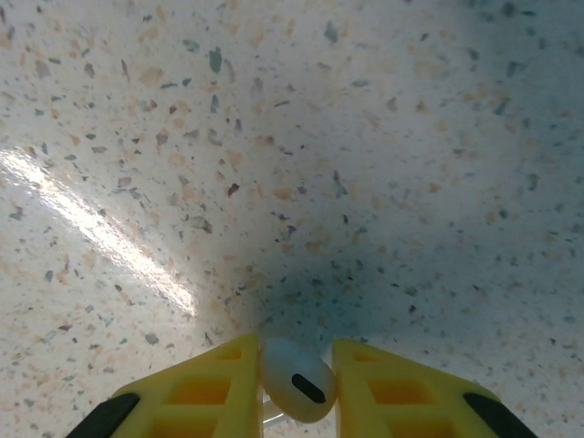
What depth would a depth sensor at the camera report for the slick earbud seen at (x=296, y=391)? Measure in cm. 8 centimetres
What depth would a depth sensor at the camera report for pixel (x=343, y=388)? Measure in cm. 7 centimetres
What depth would a depth sensor at the camera report for pixel (x=401, y=185)? Measure in cm. 9 centimetres
What depth would a depth sensor at the camera report for pixel (x=349, y=398)? Measure in cm. 6 centimetres
What depth would a depth sensor at the camera report for pixel (x=355, y=243)? Measure in cm. 9 centimetres
What depth would a depth sensor at the camera report for pixel (x=328, y=255)? Measure in cm. 9 centimetres
Find the distance between pixel (x=349, y=398) and the slick earbud seen at (x=296, y=391). Measure in cm. 2 centimetres
At what distance from the camera does pixel (x=215, y=143) appear? Measure in cm. 8 centimetres
